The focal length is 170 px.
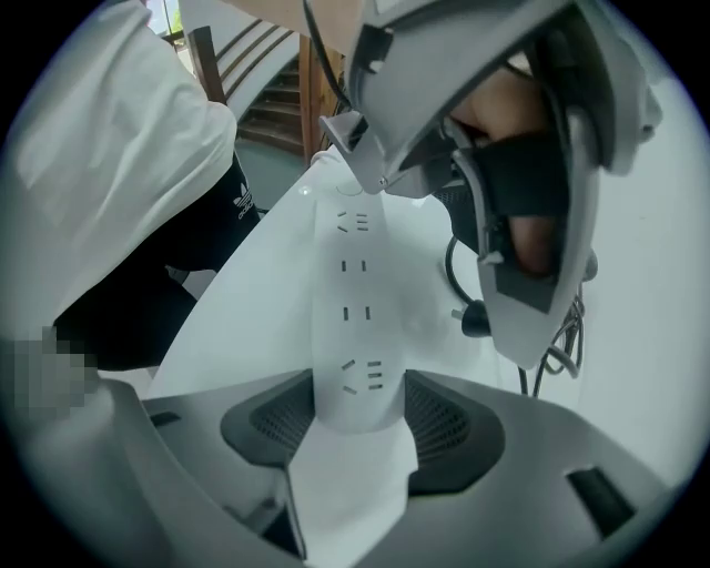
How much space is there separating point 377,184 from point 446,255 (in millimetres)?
109

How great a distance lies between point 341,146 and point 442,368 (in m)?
0.18

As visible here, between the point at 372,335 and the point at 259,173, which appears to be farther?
the point at 259,173

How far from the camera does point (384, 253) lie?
0.12 metres

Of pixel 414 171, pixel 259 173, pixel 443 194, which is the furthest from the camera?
pixel 259 173

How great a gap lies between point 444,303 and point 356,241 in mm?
96

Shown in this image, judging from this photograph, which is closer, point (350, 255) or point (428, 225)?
point (350, 255)

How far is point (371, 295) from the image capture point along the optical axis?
4.35 inches

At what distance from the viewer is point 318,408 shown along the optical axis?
91mm

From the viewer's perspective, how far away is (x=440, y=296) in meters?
0.14

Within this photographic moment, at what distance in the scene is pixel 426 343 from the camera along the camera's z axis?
0.426 feet

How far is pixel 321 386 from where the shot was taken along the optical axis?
0.10m

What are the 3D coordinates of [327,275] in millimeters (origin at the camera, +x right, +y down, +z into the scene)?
(-20, -7, 112)

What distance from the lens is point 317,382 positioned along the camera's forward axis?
9.6 centimetres

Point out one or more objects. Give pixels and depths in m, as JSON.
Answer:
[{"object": "smooth white power strip", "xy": [353, 290], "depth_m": 0.110}, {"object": "plug", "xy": [474, 321], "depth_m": 0.097}]

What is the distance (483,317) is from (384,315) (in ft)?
0.21

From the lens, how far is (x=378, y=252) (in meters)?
0.12

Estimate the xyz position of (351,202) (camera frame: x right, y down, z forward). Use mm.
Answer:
(-5, -68, 128)
